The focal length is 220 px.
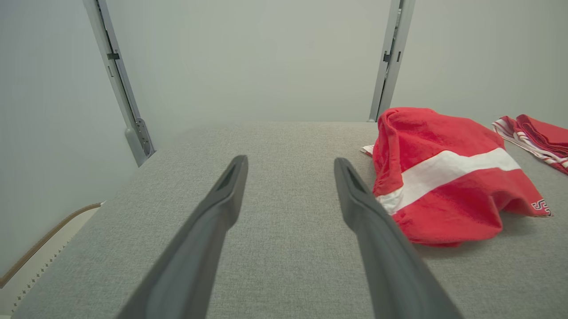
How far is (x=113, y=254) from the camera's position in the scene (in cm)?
23.5

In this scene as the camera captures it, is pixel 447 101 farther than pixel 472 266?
Yes

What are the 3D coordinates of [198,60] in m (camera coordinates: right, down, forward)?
(-0.316, -0.348, 0.804)

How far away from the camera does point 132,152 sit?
824 mm

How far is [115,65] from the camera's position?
795mm

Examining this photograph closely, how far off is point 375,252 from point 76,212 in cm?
78.8

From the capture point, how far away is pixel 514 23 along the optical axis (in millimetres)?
711

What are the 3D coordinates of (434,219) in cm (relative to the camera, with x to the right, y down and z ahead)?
(16.2, 7.2, 22.7)

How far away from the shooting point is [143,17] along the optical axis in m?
0.733

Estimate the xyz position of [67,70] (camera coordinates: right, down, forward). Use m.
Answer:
(-0.583, -0.224, 0.556)

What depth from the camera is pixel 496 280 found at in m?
0.206

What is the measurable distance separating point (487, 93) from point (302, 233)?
1052mm

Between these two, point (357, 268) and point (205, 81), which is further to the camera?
point (205, 81)

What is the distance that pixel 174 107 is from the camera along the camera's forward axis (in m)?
0.897

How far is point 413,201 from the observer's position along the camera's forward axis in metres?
0.250

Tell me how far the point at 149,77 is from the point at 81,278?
819mm

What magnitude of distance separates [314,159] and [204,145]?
0.227m

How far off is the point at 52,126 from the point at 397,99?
1110 mm

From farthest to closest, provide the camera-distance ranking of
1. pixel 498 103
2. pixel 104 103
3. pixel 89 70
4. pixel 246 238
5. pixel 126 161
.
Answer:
pixel 498 103 > pixel 126 161 > pixel 104 103 > pixel 89 70 > pixel 246 238

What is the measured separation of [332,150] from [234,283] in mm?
272

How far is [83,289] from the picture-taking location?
20.5 centimetres

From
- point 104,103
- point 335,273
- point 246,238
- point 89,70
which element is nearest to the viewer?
point 335,273

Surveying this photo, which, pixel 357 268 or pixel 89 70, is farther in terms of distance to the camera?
pixel 89 70
